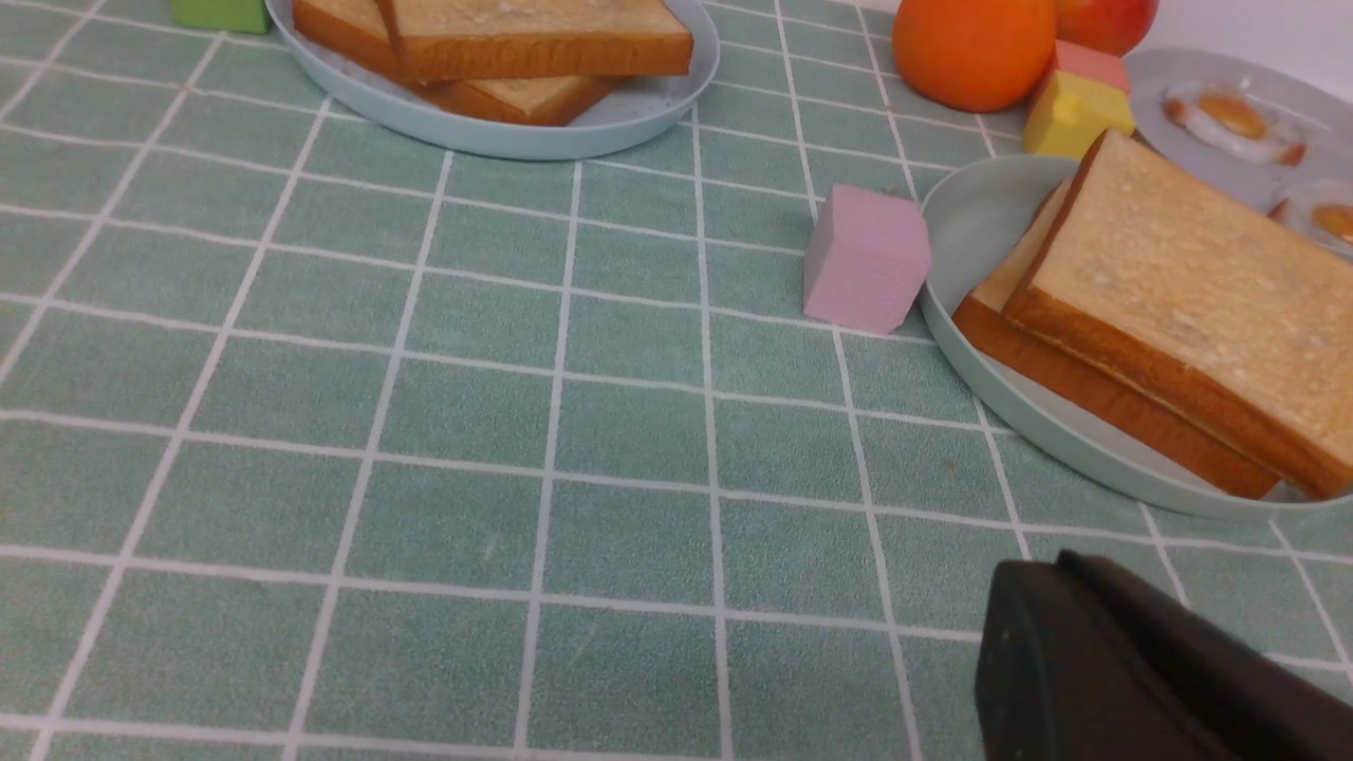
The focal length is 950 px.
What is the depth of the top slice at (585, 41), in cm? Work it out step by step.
Physical size ≈ 11.8 cm
Edge pixels: (394, 41), (692, 41)
Size in pixels = 692 - 394 = 298 px
Depth = focal length · physical size / size in pixels = 950 · 11.8 / 298 = 37.6 cm
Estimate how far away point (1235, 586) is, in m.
0.307
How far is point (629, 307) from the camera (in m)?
0.336
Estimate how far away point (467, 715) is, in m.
0.220
